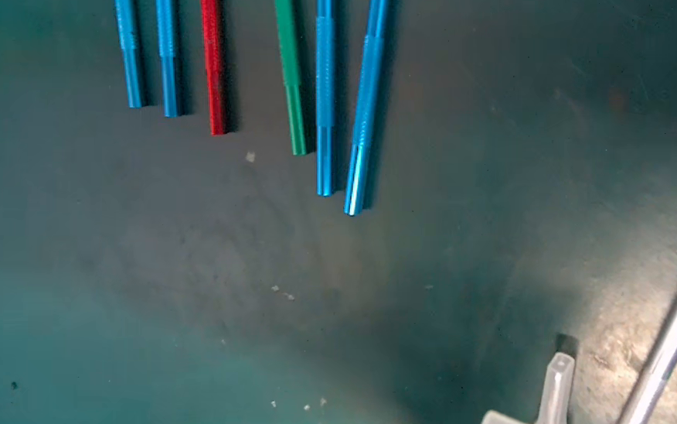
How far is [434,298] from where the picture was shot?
206 millimetres

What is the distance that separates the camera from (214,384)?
1.021 ft

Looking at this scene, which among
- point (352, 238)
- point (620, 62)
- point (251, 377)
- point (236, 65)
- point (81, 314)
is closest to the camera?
point (620, 62)

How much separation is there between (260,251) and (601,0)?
0.603 feet

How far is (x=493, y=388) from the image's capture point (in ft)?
0.644

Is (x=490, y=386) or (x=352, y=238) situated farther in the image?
(x=352, y=238)

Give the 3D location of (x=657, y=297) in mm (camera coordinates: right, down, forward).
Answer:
(101, 26, 149)

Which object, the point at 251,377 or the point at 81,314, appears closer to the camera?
the point at 251,377

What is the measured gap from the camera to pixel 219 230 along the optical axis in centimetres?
28.1

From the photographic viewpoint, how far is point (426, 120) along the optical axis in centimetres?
19.2

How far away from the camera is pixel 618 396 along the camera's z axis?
164 mm

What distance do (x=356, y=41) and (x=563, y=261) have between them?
0.110m

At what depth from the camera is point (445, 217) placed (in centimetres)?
19.5

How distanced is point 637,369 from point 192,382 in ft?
0.797

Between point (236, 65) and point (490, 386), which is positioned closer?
point (490, 386)

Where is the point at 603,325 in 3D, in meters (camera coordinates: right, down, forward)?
(0.089, 0.036, 0.163)

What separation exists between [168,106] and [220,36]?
1.81 inches

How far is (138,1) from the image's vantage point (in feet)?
0.936

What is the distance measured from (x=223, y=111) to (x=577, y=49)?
0.540 feet

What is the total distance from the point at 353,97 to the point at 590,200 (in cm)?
10.1

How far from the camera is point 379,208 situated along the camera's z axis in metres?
0.214

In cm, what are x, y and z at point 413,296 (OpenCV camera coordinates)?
(3.2, 3.1, 21.2)

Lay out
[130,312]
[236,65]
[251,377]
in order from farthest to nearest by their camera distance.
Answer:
[130,312] > [251,377] > [236,65]
